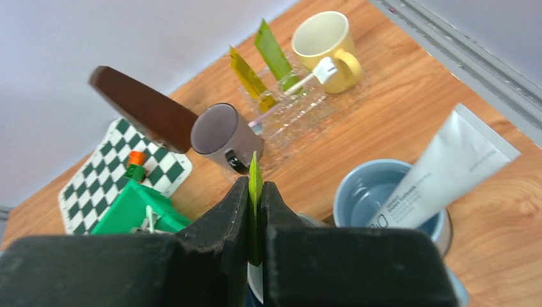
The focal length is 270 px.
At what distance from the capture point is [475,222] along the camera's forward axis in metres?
0.294

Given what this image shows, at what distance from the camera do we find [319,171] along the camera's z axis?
40.5 cm

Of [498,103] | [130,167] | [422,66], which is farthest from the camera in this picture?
[130,167]

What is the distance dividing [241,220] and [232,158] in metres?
0.301

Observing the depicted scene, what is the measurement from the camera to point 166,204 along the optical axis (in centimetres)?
49.0

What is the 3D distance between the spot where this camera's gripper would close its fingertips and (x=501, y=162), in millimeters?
149

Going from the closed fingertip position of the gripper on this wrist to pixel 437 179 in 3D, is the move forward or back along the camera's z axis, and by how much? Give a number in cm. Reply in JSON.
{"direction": "forward", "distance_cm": 5.1}

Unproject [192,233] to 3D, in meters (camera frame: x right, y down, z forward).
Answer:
(-0.021, 0.022, 0.075)

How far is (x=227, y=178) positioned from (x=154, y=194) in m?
0.129

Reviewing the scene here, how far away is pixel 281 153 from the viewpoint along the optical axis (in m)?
0.449

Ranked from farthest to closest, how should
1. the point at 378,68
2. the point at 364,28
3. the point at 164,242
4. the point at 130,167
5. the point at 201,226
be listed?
1. the point at 130,167
2. the point at 364,28
3. the point at 378,68
4. the point at 201,226
5. the point at 164,242

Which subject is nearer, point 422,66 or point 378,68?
point 422,66

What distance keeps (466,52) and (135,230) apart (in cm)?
63.5

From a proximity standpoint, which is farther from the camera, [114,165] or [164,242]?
[114,165]

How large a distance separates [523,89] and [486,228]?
211mm

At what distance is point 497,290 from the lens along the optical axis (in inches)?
10.40

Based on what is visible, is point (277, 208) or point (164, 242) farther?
point (277, 208)

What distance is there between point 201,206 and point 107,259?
1.534 feet

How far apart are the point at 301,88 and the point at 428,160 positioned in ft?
0.670

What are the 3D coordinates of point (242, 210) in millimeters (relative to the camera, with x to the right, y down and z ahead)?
(-9, 21, 98)

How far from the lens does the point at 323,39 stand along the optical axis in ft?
1.357

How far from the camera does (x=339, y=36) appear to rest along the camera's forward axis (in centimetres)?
39.5

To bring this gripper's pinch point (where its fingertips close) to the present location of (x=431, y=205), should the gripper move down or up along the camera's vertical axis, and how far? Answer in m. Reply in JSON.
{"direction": "down", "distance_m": 0.023}

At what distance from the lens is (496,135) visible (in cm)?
16.8

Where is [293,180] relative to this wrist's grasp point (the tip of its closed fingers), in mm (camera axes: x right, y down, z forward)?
(45, 25, 270)

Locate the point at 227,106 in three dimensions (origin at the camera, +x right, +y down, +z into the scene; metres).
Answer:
(-0.062, -0.070, 0.424)

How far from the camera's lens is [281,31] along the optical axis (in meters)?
0.584
